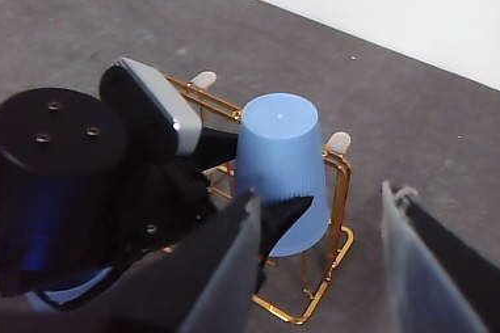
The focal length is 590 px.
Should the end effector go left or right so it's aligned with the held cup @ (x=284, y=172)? left
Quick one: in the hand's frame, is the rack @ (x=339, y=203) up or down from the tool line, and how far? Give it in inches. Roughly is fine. down 9
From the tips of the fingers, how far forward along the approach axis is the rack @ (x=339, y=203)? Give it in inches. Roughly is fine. 14
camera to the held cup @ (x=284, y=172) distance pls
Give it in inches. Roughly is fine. 13
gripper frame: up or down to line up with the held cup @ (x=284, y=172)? down
